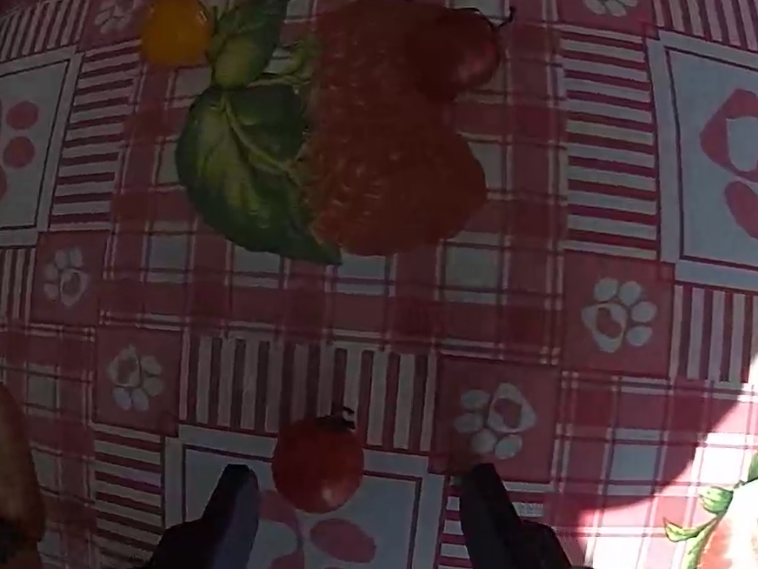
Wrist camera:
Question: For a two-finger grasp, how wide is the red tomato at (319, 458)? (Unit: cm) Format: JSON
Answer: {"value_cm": 2.1}

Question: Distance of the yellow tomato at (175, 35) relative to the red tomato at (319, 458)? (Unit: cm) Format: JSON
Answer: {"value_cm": 11.8}

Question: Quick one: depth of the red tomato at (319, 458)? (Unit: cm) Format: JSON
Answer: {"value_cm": 11.6}

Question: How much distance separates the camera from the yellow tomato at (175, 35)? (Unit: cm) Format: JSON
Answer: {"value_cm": 12.3}

